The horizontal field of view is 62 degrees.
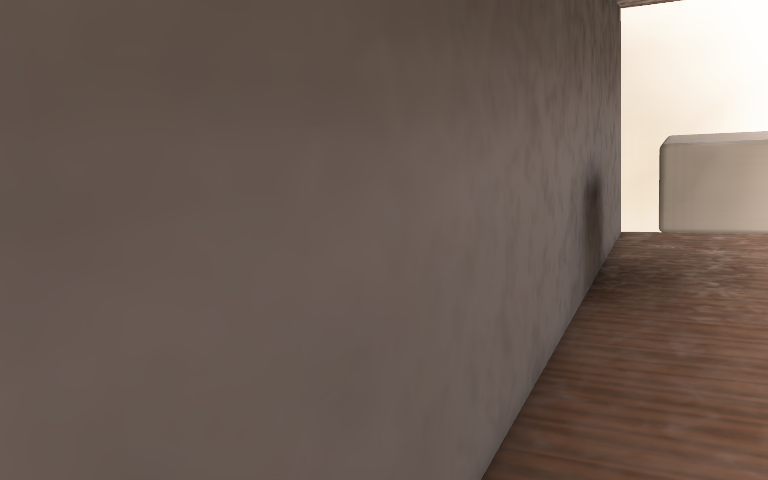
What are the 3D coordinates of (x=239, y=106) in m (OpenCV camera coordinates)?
(-0.054, -0.050, 0.242)

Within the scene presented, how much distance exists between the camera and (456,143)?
1.508ft

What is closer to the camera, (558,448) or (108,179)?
(108,179)

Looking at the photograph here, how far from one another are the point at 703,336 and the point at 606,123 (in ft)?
1.722

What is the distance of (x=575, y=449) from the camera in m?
0.562

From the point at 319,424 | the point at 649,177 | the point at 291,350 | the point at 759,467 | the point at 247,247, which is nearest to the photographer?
the point at 247,247

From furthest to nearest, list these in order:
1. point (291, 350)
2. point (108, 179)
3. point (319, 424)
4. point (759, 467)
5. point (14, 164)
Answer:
point (759, 467) > point (319, 424) > point (291, 350) > point (108, 179) > point (14, 164)

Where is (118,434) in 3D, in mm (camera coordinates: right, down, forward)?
(-80, 59, 194)

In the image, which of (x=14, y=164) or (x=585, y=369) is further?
(x=585, y=369)

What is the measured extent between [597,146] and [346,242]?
887mm

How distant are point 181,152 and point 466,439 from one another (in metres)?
0.357

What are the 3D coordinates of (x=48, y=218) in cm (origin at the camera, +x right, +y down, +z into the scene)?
(-8.9, -0.6, 17.2)

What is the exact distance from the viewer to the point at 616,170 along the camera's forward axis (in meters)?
1.365

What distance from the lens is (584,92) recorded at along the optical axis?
3.170ft

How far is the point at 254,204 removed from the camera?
9.90 inches

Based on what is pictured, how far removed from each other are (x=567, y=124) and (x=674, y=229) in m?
0.241

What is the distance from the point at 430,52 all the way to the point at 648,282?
78.0cm

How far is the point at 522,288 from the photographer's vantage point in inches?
25.33

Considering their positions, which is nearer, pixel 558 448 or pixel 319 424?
pixel 319 424

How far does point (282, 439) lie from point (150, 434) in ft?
0.252

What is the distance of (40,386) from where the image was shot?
17.0 centimetres

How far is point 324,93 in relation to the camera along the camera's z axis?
0.297 m

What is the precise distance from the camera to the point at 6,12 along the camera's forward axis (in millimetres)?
160
